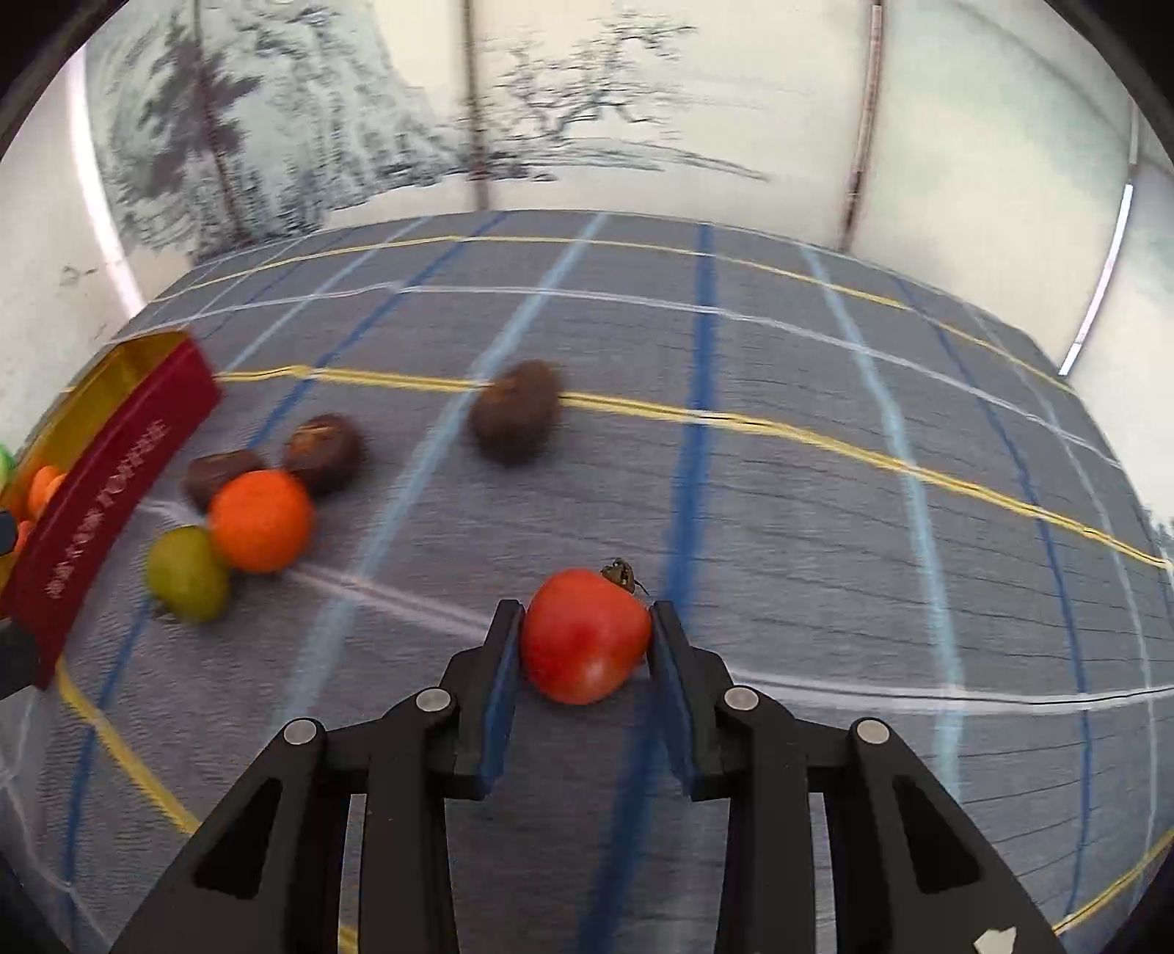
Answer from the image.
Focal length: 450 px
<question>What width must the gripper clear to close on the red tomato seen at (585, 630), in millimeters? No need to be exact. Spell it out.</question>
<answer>twenty-nine millimetres</answer>
